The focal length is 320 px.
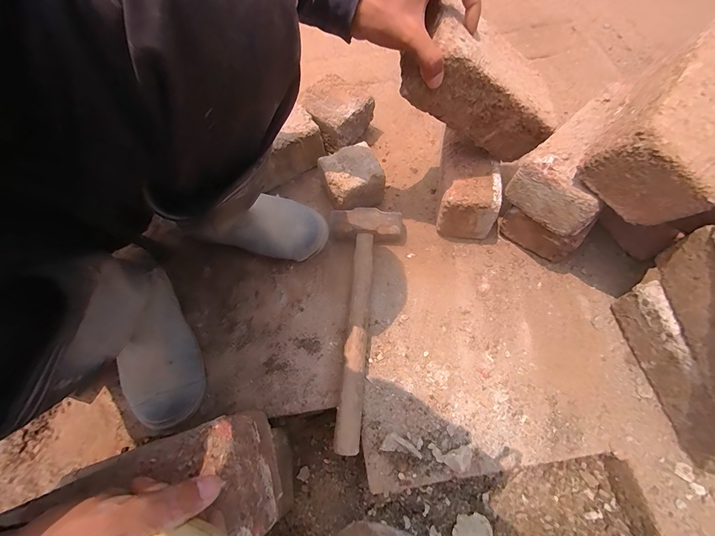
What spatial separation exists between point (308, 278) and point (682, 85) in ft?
1.57

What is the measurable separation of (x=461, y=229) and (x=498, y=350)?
0.19 meters

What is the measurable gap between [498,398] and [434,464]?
0.12 meters

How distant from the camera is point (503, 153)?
1.446ft

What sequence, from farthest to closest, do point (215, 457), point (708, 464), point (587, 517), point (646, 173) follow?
1. point (587, 517)
2. point (708, 464)
3. point (646, 173)
4. point (215, 457)

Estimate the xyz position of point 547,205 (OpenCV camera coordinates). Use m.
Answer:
(0.243, -0.080, 0.406)

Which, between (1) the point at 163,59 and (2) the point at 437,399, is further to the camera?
(2) the point at 437,399

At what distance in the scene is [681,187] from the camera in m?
0.29

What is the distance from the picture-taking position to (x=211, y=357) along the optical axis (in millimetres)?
472

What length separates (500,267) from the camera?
0.50 m

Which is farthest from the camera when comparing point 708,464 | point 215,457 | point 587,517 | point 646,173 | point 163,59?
point 587,517

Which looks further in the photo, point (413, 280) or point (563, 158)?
point (413, 280)

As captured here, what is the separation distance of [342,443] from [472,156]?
1.417 ft

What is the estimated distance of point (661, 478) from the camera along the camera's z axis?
373mm

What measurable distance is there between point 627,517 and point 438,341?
1.032 ft

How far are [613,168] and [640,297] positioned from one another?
0.19 metres

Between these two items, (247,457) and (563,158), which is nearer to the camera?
(247,457)

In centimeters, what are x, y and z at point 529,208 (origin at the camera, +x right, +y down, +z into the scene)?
(23.2, -8.1, 43.0)

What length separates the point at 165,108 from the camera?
0.18 m

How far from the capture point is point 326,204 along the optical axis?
578mm

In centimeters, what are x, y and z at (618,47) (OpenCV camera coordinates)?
(59.6, -50.4, 72.6)

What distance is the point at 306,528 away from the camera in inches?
17.25

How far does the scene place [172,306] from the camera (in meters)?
0.44
